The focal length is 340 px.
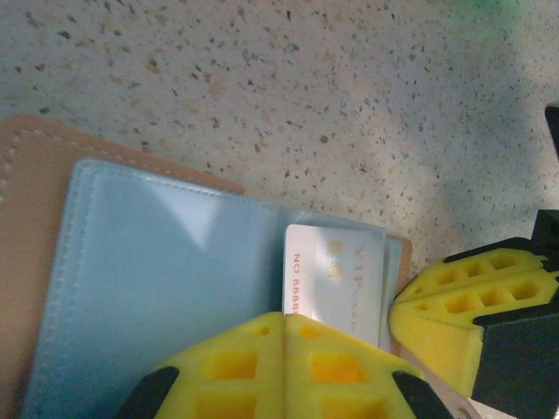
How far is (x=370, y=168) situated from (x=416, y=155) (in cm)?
3.2

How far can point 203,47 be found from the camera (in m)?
0.11

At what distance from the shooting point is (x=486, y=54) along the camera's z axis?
200 millimetres

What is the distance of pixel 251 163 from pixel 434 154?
0.348ft

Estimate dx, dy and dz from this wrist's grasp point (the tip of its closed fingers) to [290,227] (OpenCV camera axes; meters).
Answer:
(0.002, -0.028, 0.017)

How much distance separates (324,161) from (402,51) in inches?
2.88

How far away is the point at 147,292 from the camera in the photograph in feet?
0.31

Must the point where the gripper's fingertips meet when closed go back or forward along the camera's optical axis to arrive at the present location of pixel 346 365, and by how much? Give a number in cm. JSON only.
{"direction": "back", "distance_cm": 2.3}

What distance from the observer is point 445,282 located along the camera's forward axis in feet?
0.51

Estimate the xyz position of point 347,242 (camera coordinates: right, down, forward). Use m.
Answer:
(0.025, 0.012, 0.126)

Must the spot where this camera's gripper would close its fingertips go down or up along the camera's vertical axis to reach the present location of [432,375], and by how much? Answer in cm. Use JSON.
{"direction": "down", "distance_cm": 5.3}

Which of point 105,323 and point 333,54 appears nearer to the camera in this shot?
point 105,323

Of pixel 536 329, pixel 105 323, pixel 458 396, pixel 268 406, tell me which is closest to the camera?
pixel 268 406

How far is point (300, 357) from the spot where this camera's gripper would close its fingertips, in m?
0.03

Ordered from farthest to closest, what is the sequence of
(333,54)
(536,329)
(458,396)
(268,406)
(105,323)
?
(458,396), (333,54), (536,329), (105,323), (268,406)

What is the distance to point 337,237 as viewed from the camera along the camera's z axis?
0.403ft

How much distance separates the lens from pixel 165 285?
0.320ft

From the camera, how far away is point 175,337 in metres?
0.10

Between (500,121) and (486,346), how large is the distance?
0.492ft

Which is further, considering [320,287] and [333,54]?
[333,54]

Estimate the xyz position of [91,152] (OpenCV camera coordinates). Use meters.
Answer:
(-0.053, -0.016, 0.095)

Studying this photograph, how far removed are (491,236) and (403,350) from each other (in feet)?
0.32

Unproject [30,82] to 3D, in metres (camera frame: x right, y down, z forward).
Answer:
(-0.065, -0.033, 0.087)

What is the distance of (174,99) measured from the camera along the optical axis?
0.11 metres

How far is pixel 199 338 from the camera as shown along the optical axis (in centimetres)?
10.3

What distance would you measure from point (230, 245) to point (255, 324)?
0.105 feet

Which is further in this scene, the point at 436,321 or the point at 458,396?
the point at 458,396
